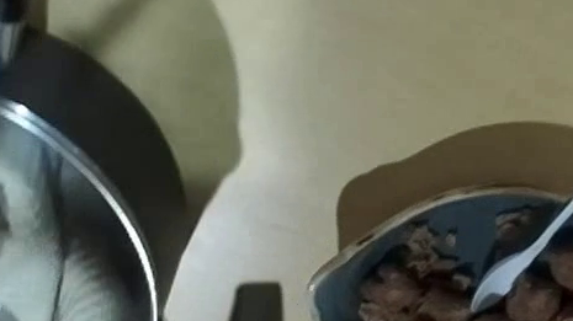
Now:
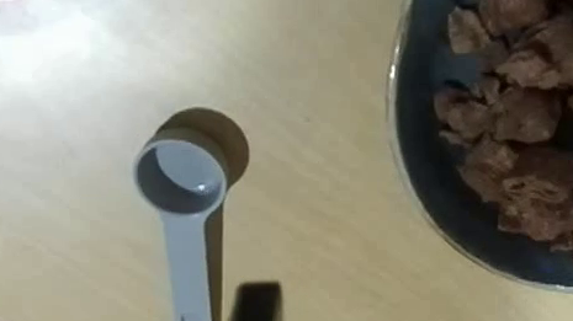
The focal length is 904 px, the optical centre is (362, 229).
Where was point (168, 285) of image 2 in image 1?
out of view
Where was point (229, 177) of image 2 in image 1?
out of view
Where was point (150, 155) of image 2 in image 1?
out of view
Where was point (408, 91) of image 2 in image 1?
out of view
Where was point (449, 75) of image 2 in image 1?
out of view
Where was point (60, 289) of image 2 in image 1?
out of view
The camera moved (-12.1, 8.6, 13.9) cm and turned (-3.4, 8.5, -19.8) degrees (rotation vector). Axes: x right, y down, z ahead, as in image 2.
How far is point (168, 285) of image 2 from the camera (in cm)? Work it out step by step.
Same point in image 1: out of view, so can't triangulate
Estimated depth ~ 45.9 cm
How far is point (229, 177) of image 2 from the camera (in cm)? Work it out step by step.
Same point in image 1: out of view, so can't triangulate
Estimated depth ~ 42.2 cm
